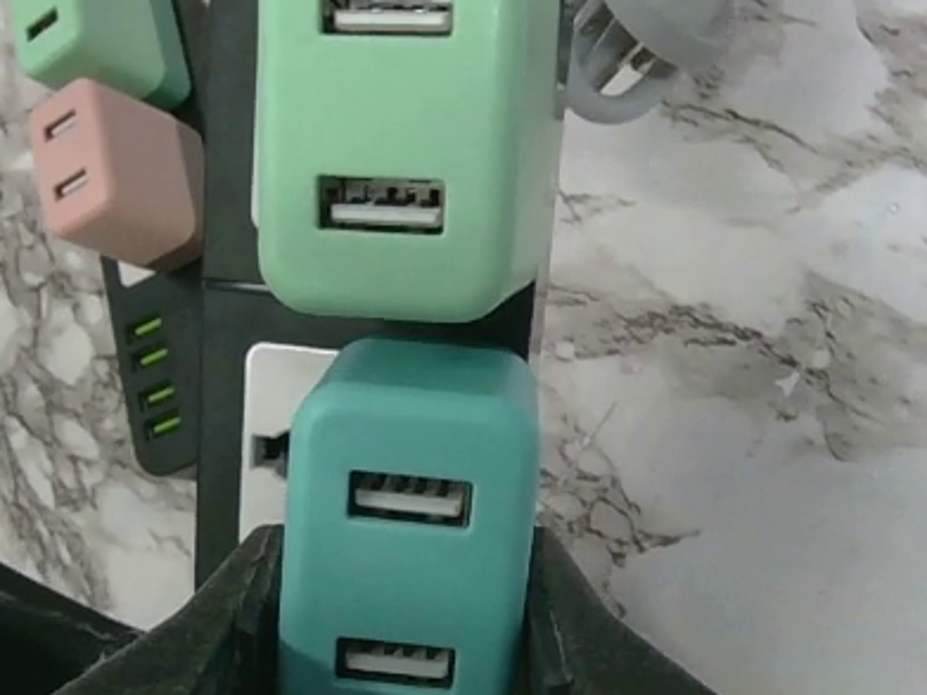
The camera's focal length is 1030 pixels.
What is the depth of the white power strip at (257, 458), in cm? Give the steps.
Physical span ≈ 2.9 cm
Opposite edges: (237, 523), (293, 347)
Span in pixels = √((293 − 237)² + (523 − 347)²) = 185 px
Distance = focal length × physical span / span in pixels = 1030 × 2.9 / 185 = 16.1 cm
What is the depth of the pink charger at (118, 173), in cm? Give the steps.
Physical span ≈ 4.4 cm
Opposite edges: (89, 248), (147, 104)
Span in pixels = √((147 − 89)² + (248 − 104)²) = 155 px
Distance = focal length × physical span / span in pixels = 1030 × 4.4 / 155 = 29.2 cm
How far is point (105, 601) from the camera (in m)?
0.346
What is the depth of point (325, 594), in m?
0.111
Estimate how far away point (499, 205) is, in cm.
10.6
